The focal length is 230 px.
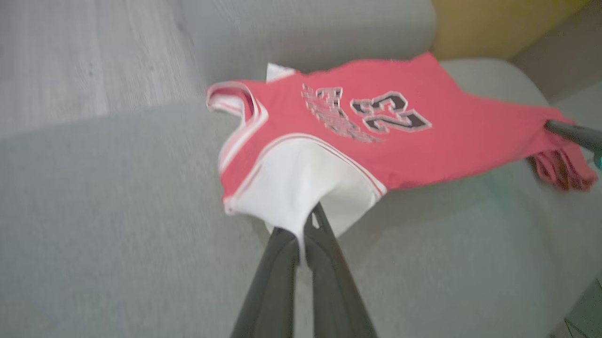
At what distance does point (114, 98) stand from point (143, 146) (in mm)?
553

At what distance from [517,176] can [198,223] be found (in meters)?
0.49

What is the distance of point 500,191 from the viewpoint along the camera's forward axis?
1.148 ft

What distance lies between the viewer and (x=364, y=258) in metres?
0.26

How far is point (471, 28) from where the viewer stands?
554 mm

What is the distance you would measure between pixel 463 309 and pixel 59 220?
1.513ft

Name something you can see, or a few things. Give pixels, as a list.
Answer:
- red garment [376,135]

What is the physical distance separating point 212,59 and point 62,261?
41.2 cm

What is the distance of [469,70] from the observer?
48.1 cm

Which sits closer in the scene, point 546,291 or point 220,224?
point 220,224

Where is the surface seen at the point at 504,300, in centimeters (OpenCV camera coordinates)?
(27.9, 16.7, 30.0)

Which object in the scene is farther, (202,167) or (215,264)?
(202,167)

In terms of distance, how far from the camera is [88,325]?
19.1 cm

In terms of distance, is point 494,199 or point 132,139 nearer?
point 132,139

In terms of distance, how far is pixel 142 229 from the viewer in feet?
0.74

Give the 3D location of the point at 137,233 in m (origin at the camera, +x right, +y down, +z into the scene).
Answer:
(-0.162, 0.054, 0.223)

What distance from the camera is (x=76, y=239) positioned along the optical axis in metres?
0.21

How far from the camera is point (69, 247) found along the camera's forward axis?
0.21 meters
